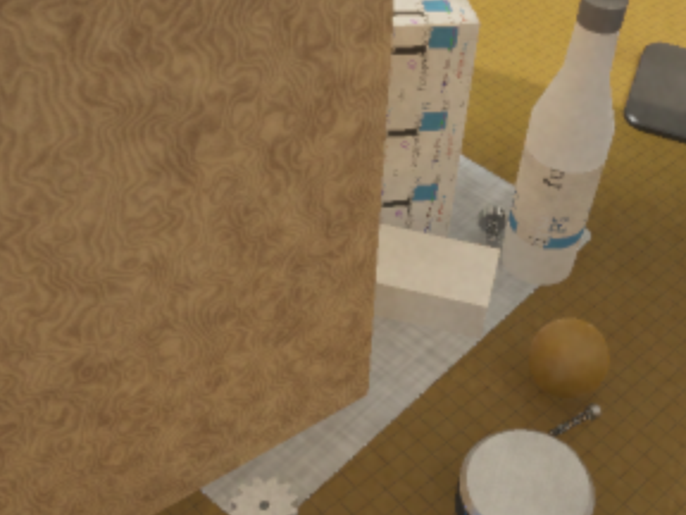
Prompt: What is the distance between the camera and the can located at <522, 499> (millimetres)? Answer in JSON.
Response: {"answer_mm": 499}

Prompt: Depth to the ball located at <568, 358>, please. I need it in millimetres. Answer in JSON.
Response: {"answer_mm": 559}

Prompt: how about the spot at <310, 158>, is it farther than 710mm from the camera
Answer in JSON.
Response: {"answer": false}

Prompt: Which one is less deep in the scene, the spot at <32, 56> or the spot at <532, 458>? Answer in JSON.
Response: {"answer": "spot at <32, 56>"}

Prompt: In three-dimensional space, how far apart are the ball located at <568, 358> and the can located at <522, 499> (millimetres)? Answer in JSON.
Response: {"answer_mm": 108}

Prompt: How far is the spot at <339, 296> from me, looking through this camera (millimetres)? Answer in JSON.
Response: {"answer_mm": 503}

